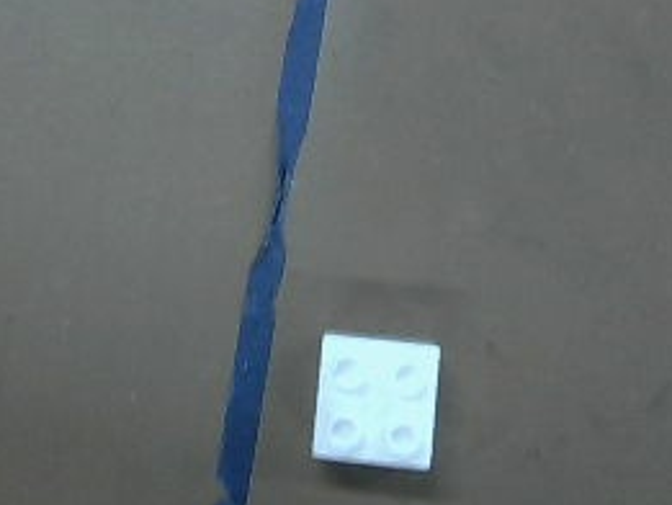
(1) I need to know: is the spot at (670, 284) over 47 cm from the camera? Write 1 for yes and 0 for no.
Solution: 0
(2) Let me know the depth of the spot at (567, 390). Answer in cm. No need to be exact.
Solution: 35 cm.
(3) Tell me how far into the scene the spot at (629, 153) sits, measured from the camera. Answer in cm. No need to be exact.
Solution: 35 cm.
